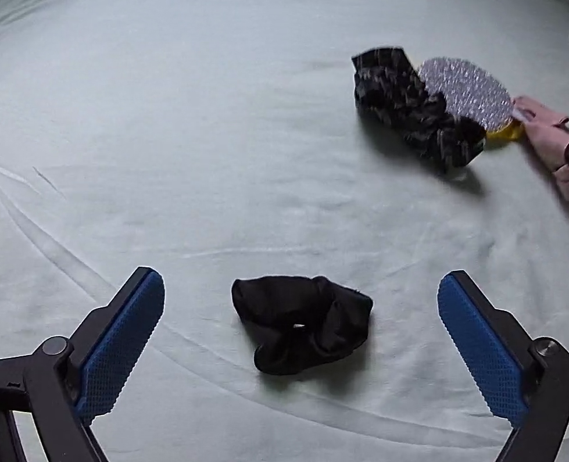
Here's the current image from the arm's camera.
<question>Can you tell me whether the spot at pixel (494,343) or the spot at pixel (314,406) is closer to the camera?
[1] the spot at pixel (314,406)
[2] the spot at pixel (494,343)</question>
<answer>[2] the spot at pixel (494,343)</answer>
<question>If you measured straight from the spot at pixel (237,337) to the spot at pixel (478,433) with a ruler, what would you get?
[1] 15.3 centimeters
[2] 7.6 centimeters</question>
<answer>[1] 15.3 centimeters</answer>
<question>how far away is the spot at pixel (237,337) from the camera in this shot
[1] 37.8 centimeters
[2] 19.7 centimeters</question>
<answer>[2] 19.7 centimeters</answer>
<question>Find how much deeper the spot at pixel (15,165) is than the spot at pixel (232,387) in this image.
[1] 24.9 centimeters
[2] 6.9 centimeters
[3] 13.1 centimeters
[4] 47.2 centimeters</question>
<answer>[2] 6.9 centimeters</answer>
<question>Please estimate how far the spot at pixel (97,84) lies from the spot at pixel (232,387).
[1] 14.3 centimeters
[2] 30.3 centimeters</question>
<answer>[2] 30.3 centimeters</answer>
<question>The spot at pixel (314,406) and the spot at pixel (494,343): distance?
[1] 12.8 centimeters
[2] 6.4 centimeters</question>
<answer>[1] 12.8 centimeters</answer>
